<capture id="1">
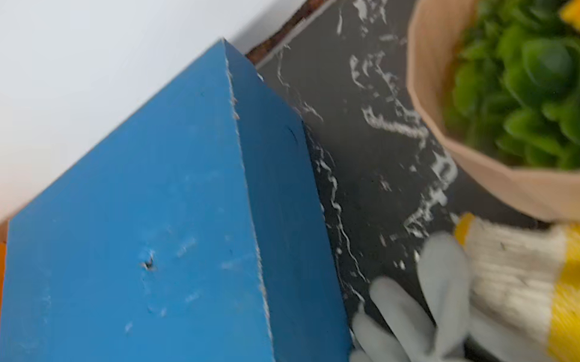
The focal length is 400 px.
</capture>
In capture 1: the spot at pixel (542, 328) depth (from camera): 23 centimeters
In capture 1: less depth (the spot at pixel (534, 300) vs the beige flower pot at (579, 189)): the beige flower pot at (579, 189)
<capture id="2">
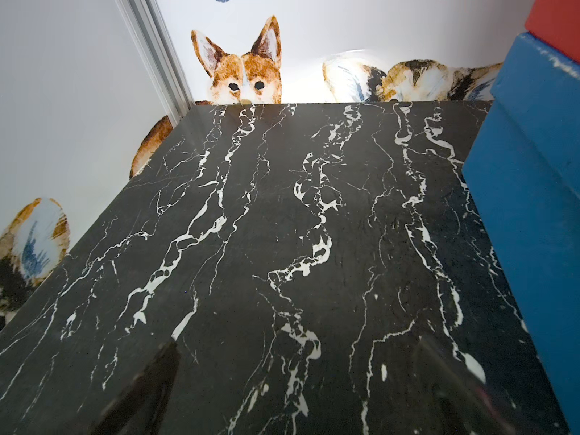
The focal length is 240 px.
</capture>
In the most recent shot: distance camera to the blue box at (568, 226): 13 centimeters
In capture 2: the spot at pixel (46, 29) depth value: 27 centimeters
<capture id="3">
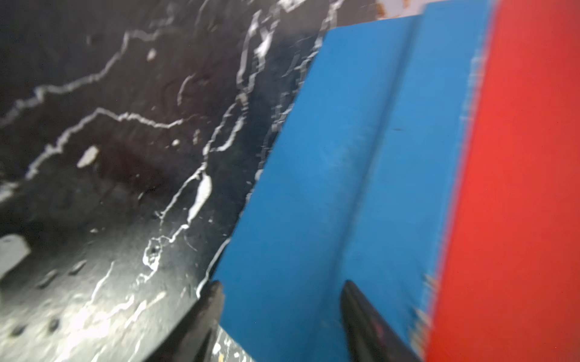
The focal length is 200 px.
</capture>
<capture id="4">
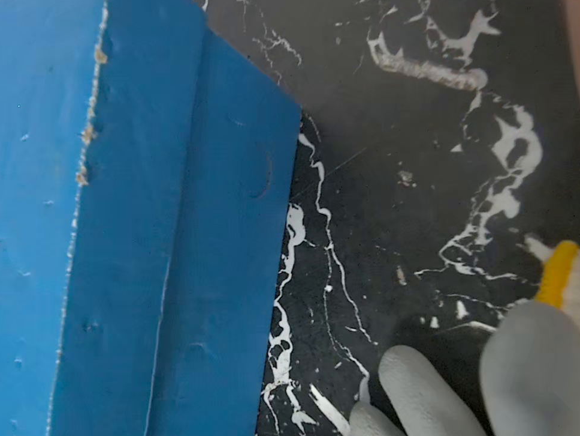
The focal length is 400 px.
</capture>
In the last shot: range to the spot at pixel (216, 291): 18 centimeters
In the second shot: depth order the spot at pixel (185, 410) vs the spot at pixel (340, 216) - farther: the spot at pixel (340, 216)
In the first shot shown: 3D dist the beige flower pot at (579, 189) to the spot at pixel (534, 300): 10 centimeters
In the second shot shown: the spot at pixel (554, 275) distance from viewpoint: 14 centimeters
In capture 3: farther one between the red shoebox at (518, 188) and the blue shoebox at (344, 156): the blue shoebox
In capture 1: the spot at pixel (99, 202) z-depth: 34 centimeters
